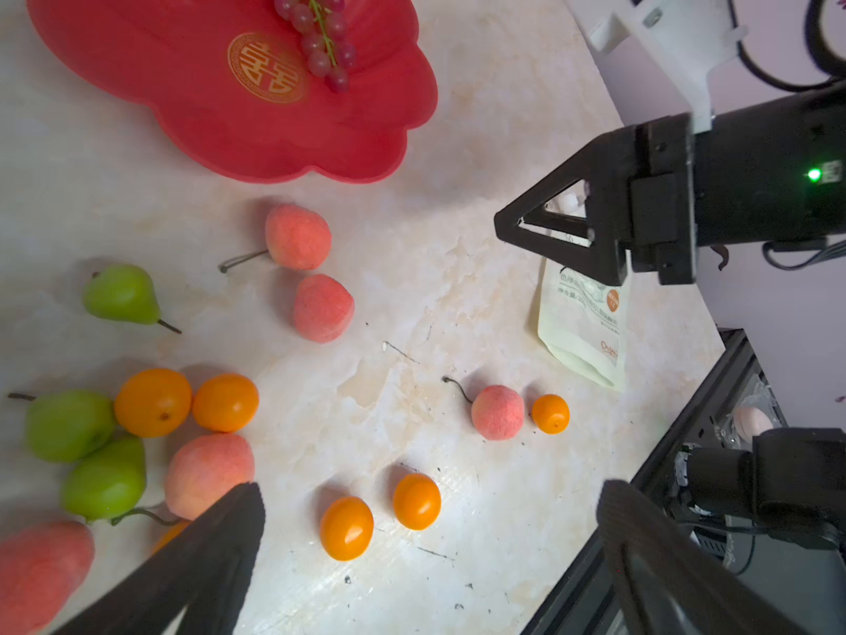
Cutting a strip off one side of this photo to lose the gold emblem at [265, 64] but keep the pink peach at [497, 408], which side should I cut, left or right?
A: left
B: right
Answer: A
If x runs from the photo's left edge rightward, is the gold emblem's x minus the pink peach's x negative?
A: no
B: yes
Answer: B
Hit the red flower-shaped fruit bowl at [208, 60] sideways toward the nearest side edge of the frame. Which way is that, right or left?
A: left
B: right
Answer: A
